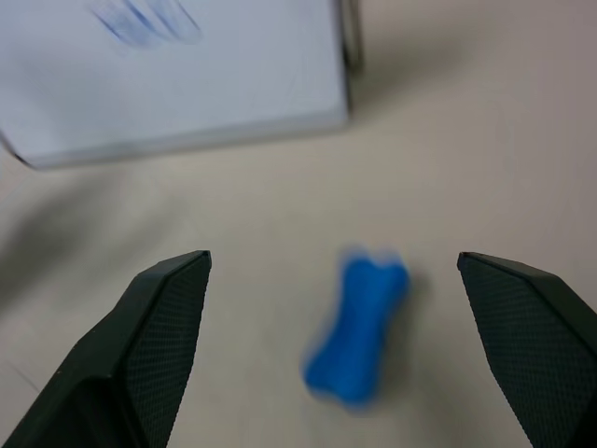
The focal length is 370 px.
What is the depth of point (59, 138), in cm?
30.3
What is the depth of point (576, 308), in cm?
6.6
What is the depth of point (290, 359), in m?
0.177
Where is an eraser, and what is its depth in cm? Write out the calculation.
Location: (356, 323)
Opposite edges: (334, 396), (380, 257)
Apparent size = sqrt((380 - 334)^2 + (396 - 257)^2) = 146 px
Actual size ≈ 6.9 cm
Depth = focal length * actual size / apparent size = 370 * 6.9 / 146 = 17.5 cm
